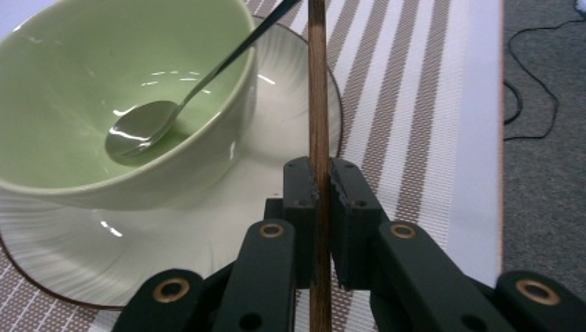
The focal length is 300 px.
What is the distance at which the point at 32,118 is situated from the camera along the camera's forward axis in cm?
14.2

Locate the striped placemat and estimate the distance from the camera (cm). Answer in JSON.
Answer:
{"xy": [415, 104], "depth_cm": 18.7}

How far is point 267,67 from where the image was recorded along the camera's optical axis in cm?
19.5

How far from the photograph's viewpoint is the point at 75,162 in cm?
15.2

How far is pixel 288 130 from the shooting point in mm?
175

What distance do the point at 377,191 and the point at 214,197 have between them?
8.7 centimetres

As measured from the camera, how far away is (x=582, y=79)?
97.4 centimetres

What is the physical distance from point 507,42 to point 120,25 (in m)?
1.325

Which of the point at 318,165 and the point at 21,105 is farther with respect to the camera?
the point at 21,105

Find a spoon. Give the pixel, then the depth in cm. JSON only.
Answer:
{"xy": [148, 127], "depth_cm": 16.2}

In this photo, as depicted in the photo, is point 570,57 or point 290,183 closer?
point 290,183

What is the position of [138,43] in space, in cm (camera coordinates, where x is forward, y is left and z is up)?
(16.9, 8.7, 6.9)

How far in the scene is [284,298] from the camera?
4.9 cm

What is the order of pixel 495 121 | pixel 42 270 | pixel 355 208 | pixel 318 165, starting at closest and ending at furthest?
pixel 355 208 → pixel 318 165 → pixel 42 270 → pixel 495 121

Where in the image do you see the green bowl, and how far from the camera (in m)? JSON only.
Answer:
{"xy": [83, 166], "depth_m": 0.155}

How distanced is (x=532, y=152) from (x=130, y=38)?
1.059m

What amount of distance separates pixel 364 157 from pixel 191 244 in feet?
0.340

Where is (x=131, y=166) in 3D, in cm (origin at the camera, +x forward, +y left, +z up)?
(16.4, 8.7, -0.1)

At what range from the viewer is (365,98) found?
19.3cm

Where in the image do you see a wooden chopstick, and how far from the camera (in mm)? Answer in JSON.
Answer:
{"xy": [318, 104], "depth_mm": 90}

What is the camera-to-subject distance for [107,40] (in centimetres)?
16.3
